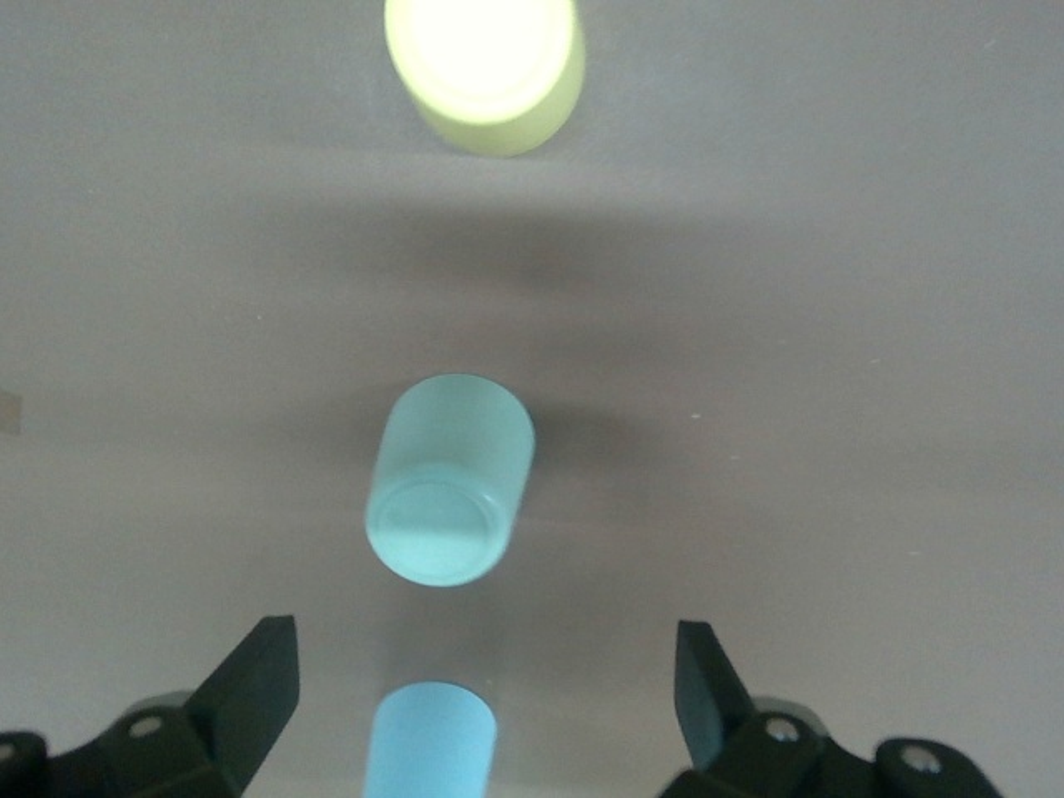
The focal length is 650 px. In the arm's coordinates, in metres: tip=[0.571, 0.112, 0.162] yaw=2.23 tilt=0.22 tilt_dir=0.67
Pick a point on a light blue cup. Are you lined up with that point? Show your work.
Light blue cup: at (459, 436)
Going straight down, the gripper lands at: (506, 453)
Offset right in the image ≈ -0.019 m
Offset up in the image ≈ 0.008 m
Image right, in the arm's axes = (cos(yaw), sin(yaw)) = (cos(2.23), sin(2.23)) = (-0.612, 0.790)
Image up, in the arm's axes = (-sin(yaw), cos(yaw)) = (-0.790, -0.612)
Move = offset right × image right + offset up × image up = -0.019 × (-0.612, 0.790) + 0.008 × (-0.790, -0.612) = (0.005, -0.020) m
New position = tip + move = (0.571, 0.112) + (0.005, -0.020) = (0.576, 0.092) m
Distance to move = √(0.005² + (-0.020)²) = 0.021 m
Lined up (within 0.02 m)? 0.021 ≥ 0.02, so no
